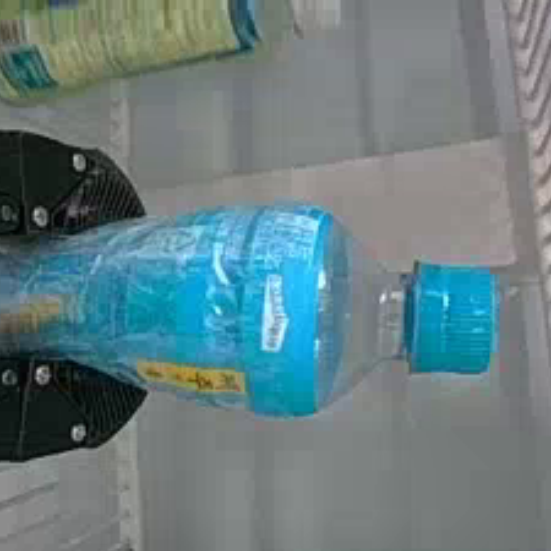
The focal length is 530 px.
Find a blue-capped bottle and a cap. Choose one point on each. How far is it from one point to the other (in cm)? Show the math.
Blue-capped bottle: at (228, 307), depth ~ 12.5 cm
Cap: at (454, 336), depth ~ 13.7 cm
Offset across the image ~ 5.7 cm
Depth offset = 13.7 - 12.5 = 1.2 cm
Distance = sqrt(offset across the image**2 + depth offset**2) = sqrt(5.7**2 + 1.2**2) = 5.8 cm
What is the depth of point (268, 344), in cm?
12.3
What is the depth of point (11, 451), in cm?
13.0
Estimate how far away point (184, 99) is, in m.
0.405
